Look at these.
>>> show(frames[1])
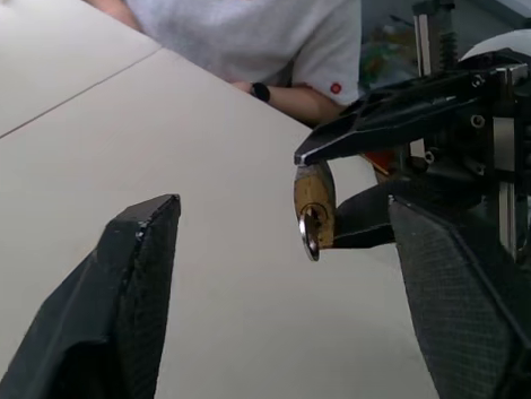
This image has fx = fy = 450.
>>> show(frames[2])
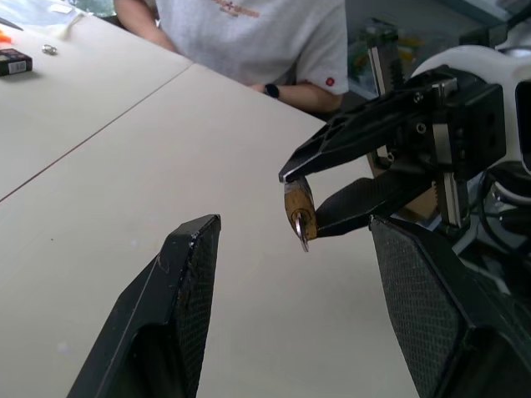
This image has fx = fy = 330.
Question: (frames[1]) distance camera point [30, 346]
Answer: Looks like 2.4 inches.

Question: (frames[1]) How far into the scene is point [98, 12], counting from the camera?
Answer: I'd estimate 24.7 inches.

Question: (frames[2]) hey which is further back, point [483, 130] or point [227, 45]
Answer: point [227, 45]

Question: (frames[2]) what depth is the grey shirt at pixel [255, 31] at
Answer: Looks like 28.5 inches.

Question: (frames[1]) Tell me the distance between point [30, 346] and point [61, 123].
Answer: It's about 13.3 inches.

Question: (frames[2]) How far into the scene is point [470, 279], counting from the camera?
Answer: Point [470, 279] sits about 2.5 inches away.

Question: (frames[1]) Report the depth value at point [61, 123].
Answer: The depth is 14.1 inches.

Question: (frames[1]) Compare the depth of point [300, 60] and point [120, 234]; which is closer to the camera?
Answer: That would be point [120, 234].

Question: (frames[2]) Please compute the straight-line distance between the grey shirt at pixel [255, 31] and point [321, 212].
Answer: Roughly 27.1 inches.

